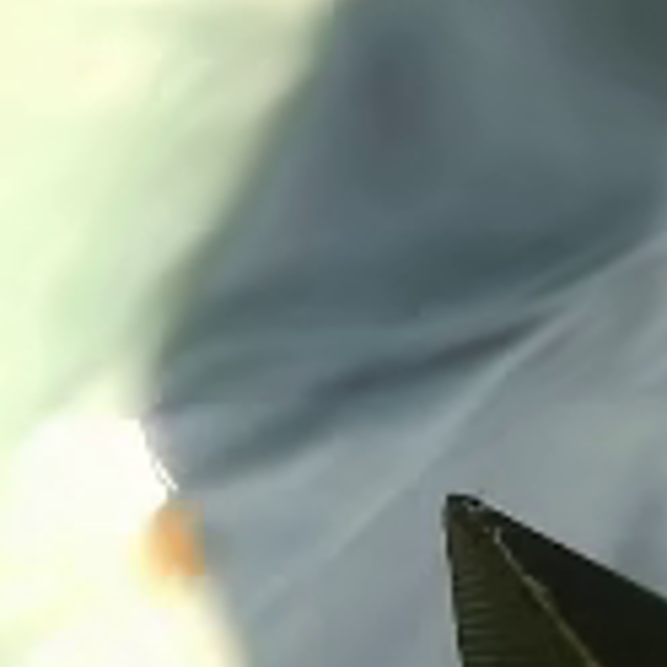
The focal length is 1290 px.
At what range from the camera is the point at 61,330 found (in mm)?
257

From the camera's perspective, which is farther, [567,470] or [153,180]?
[567,470]

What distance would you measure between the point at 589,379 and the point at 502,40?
0.104m

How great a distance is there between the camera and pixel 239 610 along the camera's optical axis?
32.1 centimetres

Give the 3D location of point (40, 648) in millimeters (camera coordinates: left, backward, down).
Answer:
(68, -294, 73)

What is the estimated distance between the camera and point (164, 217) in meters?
0.258

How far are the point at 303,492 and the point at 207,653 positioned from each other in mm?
50

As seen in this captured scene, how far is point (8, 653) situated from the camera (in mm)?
290

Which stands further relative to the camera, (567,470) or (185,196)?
(567,470)

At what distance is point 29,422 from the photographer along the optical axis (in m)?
0.263

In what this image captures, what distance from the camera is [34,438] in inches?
10.45

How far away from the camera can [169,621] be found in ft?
1.021

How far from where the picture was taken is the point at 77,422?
26.9 cm

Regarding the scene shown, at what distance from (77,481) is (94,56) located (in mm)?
93

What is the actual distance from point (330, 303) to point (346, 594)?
8.9 centimetres

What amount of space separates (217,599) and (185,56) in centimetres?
13.7

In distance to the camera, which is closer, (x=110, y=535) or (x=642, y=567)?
(x=110, y=535)

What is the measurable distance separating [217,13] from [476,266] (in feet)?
0.314

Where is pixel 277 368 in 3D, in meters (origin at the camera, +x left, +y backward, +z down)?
(0.013, -0.291, 0.008)

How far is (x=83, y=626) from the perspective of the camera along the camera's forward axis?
0.978 ft

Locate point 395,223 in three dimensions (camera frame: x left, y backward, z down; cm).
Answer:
(-1.4, -29.1, -2.5)
